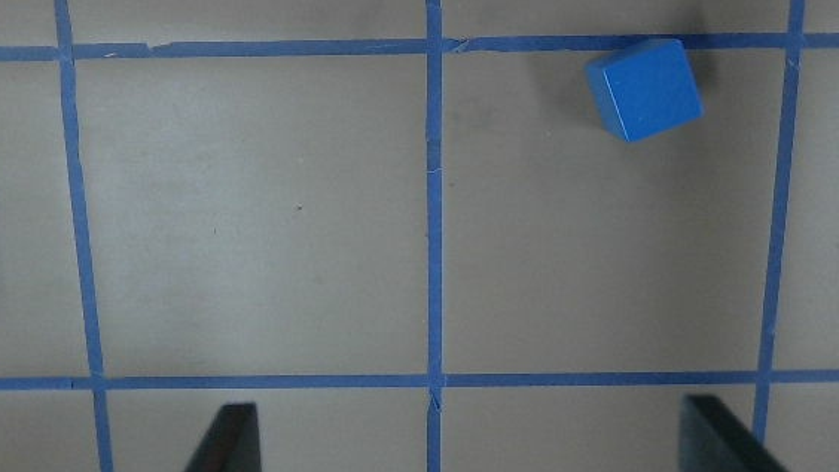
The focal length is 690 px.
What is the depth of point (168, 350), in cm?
49.2
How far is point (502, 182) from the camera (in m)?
0.47
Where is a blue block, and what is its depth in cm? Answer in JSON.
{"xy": [643, 84], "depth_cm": 40.5}
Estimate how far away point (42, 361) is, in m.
0.49
